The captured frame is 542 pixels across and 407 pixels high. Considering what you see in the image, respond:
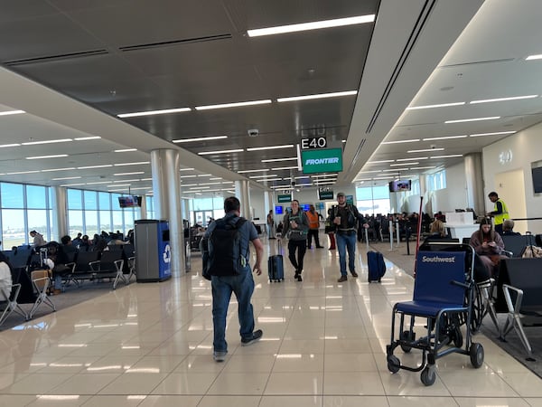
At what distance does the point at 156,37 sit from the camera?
4562mm

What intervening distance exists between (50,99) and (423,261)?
5818mm

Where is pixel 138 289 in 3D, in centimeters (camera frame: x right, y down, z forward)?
(-282, 184, 865)

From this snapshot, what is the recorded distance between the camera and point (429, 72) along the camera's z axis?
20.1 feet

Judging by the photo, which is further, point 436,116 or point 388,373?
point 436,116

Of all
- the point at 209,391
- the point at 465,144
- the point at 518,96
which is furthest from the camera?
the point at 465,144

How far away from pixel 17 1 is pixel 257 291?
5.43 meters

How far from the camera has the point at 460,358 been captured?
140 inches

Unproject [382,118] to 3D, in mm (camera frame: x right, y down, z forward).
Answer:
(2488, -1884, 9047)

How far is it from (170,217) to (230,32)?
6805 mm

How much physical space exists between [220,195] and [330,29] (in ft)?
106

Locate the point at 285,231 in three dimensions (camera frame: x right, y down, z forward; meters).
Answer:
(0.28, 0.58, 8.23)

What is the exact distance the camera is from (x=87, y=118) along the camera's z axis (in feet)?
24.2

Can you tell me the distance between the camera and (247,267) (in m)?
4.03

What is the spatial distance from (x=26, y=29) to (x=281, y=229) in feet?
19.0

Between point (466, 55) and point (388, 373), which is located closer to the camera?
point (388, 373)

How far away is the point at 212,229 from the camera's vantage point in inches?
155

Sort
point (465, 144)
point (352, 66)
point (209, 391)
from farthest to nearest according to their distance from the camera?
point (465, 144) > point (352, 66) > point (209, 391)

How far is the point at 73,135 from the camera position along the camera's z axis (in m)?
9.85

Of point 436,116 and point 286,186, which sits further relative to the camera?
point 286,186

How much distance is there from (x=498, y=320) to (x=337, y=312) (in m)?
1.90

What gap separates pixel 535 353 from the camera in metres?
3.59

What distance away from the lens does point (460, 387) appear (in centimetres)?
298
